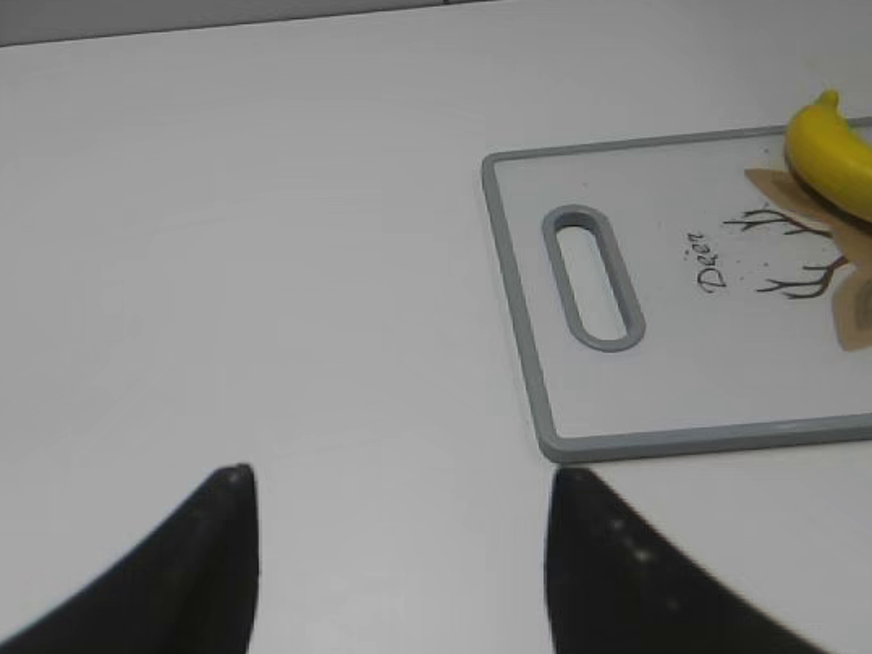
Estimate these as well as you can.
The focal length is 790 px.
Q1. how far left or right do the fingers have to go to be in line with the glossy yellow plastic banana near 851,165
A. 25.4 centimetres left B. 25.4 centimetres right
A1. B.

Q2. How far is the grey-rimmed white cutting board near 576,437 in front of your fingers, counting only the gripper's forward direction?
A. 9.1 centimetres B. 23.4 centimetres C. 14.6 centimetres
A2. B.

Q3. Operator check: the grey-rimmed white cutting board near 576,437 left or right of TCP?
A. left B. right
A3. B.

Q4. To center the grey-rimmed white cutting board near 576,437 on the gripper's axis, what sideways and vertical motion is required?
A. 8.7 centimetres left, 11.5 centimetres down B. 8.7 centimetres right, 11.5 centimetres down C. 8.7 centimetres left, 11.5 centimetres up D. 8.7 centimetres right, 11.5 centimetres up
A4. B.

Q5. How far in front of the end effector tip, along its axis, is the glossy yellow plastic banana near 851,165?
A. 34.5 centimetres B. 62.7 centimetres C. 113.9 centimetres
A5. A.

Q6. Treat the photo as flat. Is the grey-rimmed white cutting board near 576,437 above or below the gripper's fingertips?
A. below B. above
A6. B.

